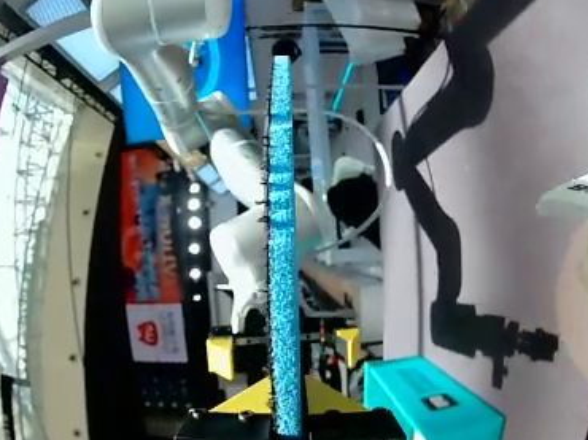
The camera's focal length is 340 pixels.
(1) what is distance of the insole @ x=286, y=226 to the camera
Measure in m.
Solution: 0.09
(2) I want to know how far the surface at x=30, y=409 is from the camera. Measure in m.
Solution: 3.64
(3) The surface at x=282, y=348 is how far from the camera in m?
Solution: 0.08
